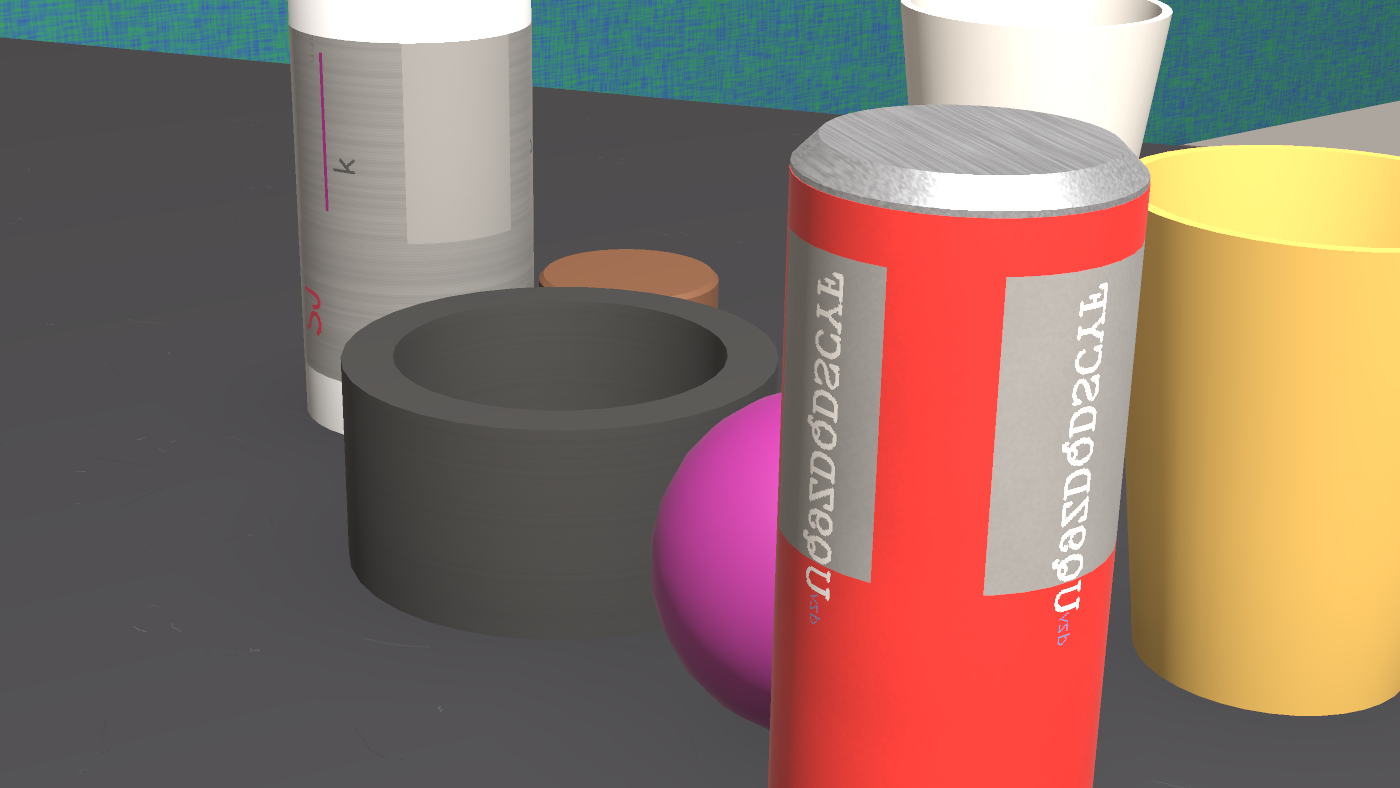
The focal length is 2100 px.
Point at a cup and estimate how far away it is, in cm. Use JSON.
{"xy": [1268, 428], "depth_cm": 39.7}
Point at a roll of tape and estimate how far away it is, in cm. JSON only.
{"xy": [526, 479], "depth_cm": 43.6}
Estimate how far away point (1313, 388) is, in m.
0.391
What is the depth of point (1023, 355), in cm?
29.5
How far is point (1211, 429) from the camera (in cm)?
40.4
